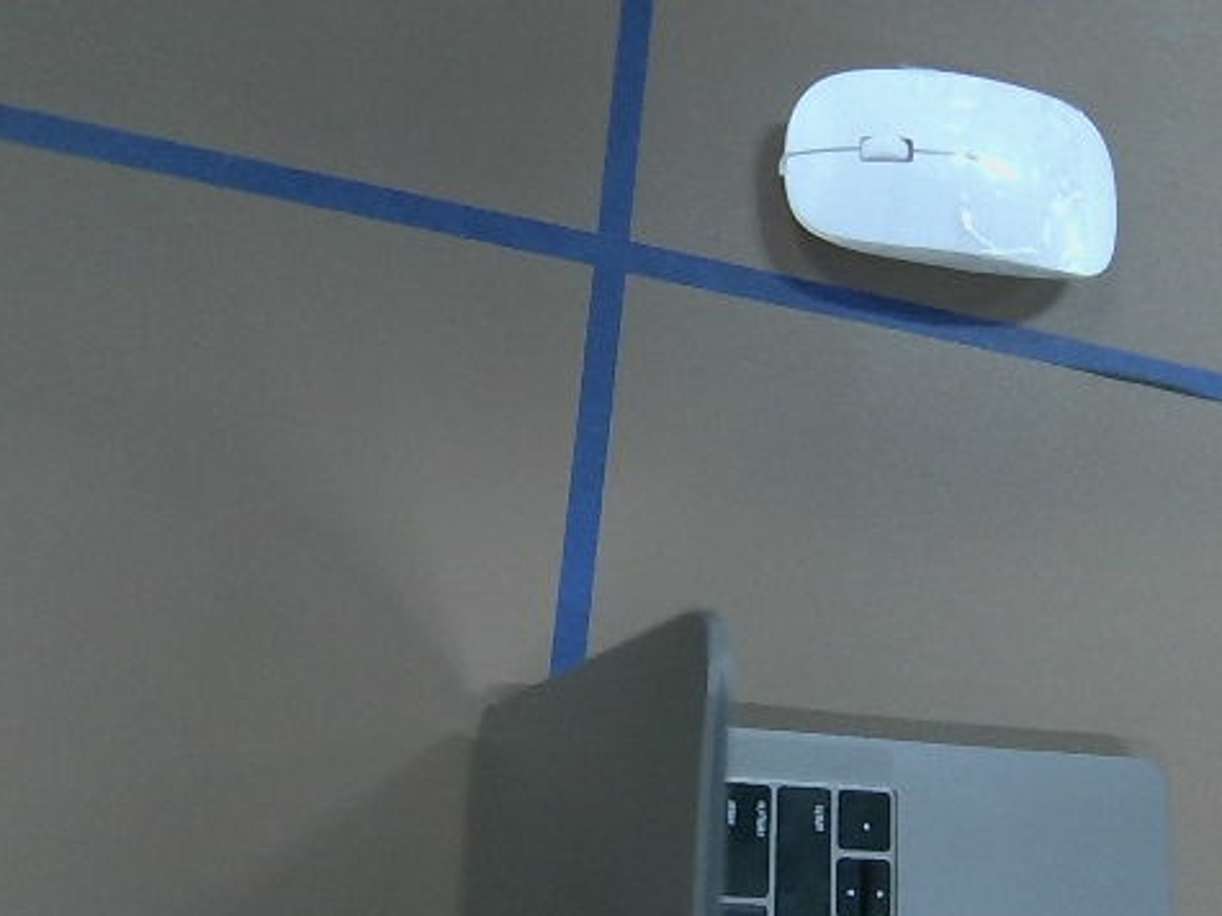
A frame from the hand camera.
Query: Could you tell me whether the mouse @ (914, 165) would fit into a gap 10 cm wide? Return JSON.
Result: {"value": true}
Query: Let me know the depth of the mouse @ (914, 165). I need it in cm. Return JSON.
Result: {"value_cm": 35.5}
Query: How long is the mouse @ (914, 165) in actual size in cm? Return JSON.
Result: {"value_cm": 10.8}
